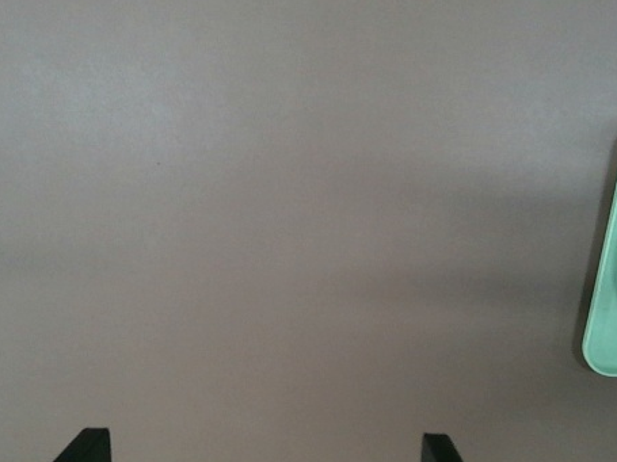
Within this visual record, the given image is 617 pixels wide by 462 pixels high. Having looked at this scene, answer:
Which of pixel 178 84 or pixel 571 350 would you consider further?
pixel 571 350

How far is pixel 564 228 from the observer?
0.532 m

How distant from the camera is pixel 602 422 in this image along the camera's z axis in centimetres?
56.6

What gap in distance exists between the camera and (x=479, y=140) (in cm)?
51.8

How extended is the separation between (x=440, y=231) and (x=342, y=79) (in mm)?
177

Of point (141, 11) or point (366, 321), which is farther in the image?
point (366, 321)

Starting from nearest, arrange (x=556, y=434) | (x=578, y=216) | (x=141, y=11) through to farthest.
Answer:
(x=141, y=11) → (x=578, y=216) → (x=556, y=434)

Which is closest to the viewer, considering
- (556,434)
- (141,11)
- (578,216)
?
(141,11)

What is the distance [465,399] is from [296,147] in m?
0.323

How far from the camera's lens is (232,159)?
0.517 meters

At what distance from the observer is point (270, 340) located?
54.6 centimetres

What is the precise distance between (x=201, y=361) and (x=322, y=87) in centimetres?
30.5

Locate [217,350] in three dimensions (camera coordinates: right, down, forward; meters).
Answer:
(-0.096, 0.126, 0.547)

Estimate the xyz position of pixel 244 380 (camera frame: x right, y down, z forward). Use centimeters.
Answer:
(-6.8, 16.0, 55.3)

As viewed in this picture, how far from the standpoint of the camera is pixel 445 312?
21.44 inches

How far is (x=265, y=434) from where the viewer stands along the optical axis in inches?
22.17

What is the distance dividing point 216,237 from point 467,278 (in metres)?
0.259

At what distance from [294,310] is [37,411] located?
0.306m

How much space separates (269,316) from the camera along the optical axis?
0.542 meters

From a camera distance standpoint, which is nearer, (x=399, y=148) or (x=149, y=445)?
(x=399, y=148)

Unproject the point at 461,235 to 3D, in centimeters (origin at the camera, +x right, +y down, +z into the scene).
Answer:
(15.4, 0.5, 53.2)

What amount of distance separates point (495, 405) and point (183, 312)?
350 mm

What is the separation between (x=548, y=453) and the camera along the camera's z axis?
22.49 inches
